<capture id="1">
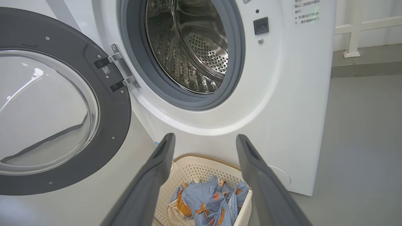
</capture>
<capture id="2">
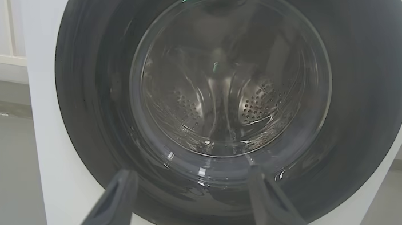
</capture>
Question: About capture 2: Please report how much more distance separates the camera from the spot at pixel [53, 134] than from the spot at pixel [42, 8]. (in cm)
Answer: 8.0 cm

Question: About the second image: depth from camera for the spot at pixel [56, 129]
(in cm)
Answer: 42.9 cm

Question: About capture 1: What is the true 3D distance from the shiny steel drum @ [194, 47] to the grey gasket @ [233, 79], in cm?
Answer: 37.0 cm

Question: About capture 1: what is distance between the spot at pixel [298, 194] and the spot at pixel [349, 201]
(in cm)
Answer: 11.6 cm

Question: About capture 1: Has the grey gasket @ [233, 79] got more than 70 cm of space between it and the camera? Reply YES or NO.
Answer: NO

